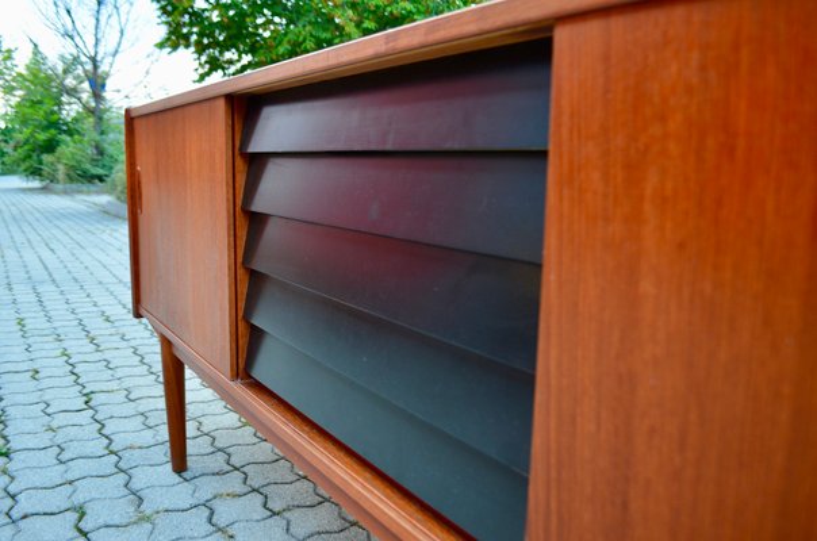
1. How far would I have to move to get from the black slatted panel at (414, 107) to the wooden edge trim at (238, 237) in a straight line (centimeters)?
about 48.9 cm
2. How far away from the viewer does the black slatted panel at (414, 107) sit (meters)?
about 1.350 m
